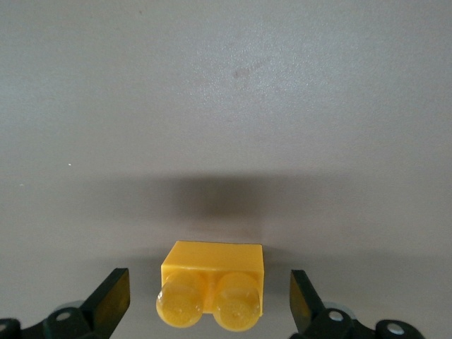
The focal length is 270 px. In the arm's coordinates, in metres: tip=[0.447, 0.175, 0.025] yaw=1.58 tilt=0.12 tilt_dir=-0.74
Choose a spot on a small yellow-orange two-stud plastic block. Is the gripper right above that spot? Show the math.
Small yellow-orange two-stud plastic block: pixel (215, 278)
Where the gripper would land: (211, 276)
Error right in the image ~ 0.004 m
Error up in the image ~ 0.001 m
Image right, in the arm's axes = (cos(yaw), sin(yaw)) = (cos(1.58), sin(1.58)) = (-0.009, 1.000)
Image up, in the arm's axes = (-sin(yaw), cos(yaw)) = (-1.000, -0.009)
Move = error right * image right + error up * image up = 0.004 * (-0.009, 1.000) + 0.001 * (-1.000, -0.009) = (-0.001, 0.004) m
New position = tip + move = (0.447, 0.175) + (-0.001, 0.004) = (0.446, 0.179) m
Length of the move = sqrt((-0.001)**2 + 0.004**2) = 0.004 m
Lined up (within 0.02 m)? 0.004 < 0.02, so yes
